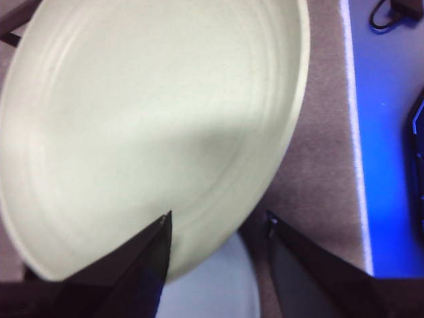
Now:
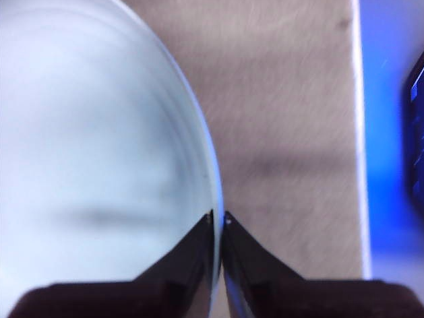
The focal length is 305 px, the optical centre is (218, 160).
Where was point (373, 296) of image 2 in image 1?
on the gripper
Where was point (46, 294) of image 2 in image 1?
on the gripper
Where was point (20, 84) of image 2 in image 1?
out of view
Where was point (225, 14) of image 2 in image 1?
out of view
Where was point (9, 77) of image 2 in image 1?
out of view
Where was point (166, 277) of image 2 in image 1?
on the gripper
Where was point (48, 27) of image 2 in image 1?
out of view
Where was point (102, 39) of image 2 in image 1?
out of view
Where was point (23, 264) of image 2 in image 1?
out of view
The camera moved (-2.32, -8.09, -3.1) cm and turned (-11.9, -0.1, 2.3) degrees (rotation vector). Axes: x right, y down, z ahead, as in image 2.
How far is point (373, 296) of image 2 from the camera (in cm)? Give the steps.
Match in image 1: it moves with the camera, so can't triangulate
Depth by eye ≈ 5.4 cm
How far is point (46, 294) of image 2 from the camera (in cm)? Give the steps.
Match in image 1: it moves with the camera, so can't triangulate
Depth by eye ≈ 5.5 cm
